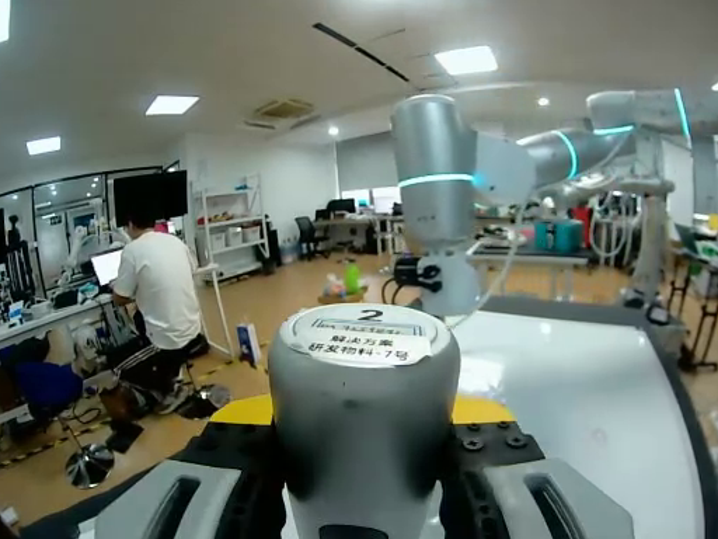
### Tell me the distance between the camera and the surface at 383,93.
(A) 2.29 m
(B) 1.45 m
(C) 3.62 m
(C)

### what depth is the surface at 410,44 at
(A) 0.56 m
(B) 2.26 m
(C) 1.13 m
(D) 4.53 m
(B)

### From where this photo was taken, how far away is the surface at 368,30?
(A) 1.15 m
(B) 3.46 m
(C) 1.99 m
(C)

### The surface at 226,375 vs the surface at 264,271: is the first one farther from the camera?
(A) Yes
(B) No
(B)

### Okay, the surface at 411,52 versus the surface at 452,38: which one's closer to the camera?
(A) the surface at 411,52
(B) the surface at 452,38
(B)

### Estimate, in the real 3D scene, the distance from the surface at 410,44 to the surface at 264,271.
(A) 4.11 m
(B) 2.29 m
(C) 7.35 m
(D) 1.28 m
(A)

